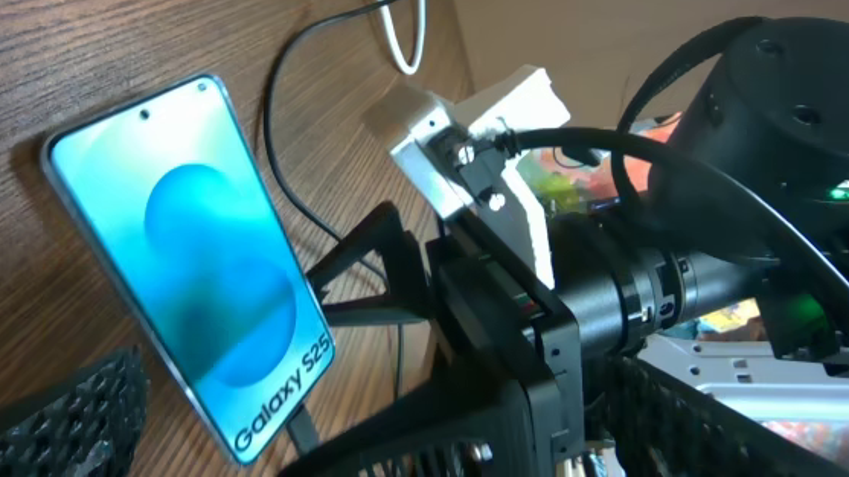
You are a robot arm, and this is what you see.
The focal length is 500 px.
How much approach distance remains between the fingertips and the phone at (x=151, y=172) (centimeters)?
8.5 cm
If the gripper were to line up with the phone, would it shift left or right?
left
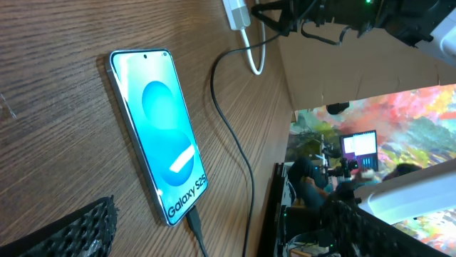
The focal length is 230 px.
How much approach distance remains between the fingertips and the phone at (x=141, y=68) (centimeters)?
11.2 cm
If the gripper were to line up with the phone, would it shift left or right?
left
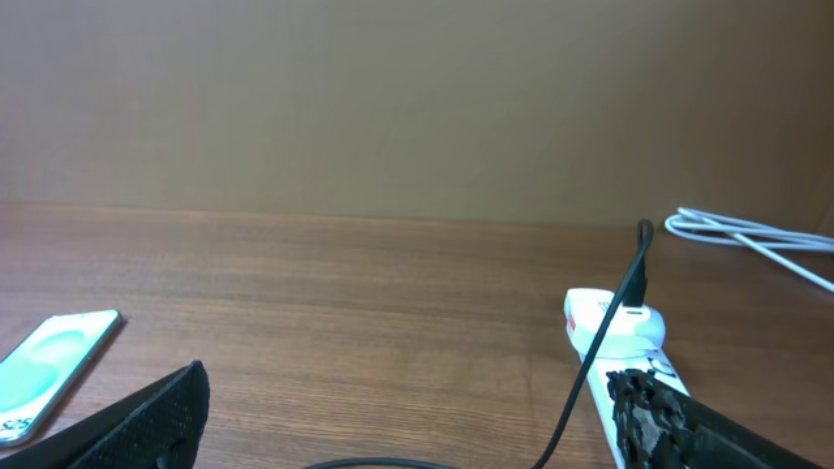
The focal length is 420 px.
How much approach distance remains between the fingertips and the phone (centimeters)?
19.5 cm
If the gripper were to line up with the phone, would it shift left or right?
left
